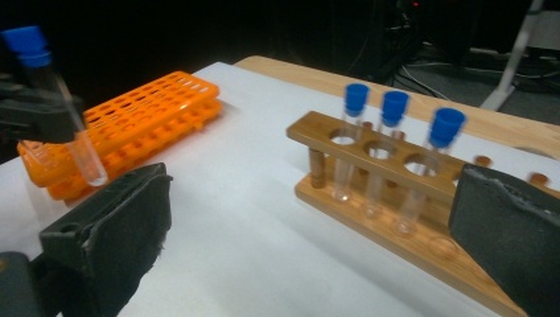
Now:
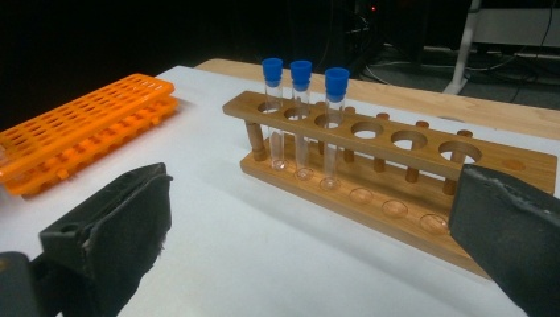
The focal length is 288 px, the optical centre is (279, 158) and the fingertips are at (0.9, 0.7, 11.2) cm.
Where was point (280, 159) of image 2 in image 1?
[343, 189]
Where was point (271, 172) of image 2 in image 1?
[332, 203]
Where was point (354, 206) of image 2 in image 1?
[433, 259]
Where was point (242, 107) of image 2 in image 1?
[309, 133]
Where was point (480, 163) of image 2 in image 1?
out of view
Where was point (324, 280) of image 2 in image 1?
out of view
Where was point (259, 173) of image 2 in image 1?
[317, 202]
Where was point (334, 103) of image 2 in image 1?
[436, 147]
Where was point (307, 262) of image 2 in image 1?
out of view
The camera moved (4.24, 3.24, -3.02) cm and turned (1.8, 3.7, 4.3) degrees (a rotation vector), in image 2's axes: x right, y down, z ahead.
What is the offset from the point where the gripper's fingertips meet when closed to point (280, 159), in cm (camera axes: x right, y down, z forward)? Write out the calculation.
Same point in image 1: (343, 189)
Lens distortion: small
With the camera's turn undone = (343, 189) rotated by (-1.8, -3.7, -4.3) degrees = (326, 194)
Parallax in x = 326 - 280 = 46 px
Pixels from centre = 326 - 279 = 47 px
Depth = (focal length * move right - pixels from centre * move ahead) / parallax = (288 * 4.24 - 47 * (-3.02)) / 46 = (1221.12 - (-141.94)) / 46 = 1363.06 / 46 = 29.6 cm
Right of the camera = (x - centre x) * depth / focal length = (280 - 279) * 29.6 / 288 = 0.1 cm
Down from the camera = (y - centre y) * depth / focal length = (159 - 158) * 29.6 / 288 = 0.1 cm
Offset = (right, down, depth) - fingertips = (0.1, 0.1, 29.6) - (0.9, 0.7, 11.2) = (-0.8, -0.6, 18.4) cm
Between the fingers? no
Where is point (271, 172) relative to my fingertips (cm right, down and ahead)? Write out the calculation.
Same point in image 1: (332, 203)
Lens distortion: small
With the camera's turn undone = (332, 203) rotated by (-1.8, -3.7, -4.3) degrees = (317, 208)
Parallax in x = 317 - 271 = 46 px
Pixels from centre = 317 - 279 = 38 px
Depth = (focal length * move right - pixels from centre * move ahead) / parallax = (288 * 4.24 - 38 * (-3.02)) / 46 = (1221.12 - (-114.76)) / 46 = 1335.88 / 46 = 29.0 cm
Right of the camera = (x - centre x) * depth / focal length = (271 - 279) * 29.0 / 288 = -0.8 cm
Down from the camera = (y - centre y) * depth / focal length = (172 - 158) * 29.0 / 288 = 1.4 cm
Offset = (right, down, depth) - fingertips = (-0.8, 1.4, 29.0) - (0.9, 0.7, 11.2) = (-1.7, 0.7, 17.8) cm
Between the fingers? no
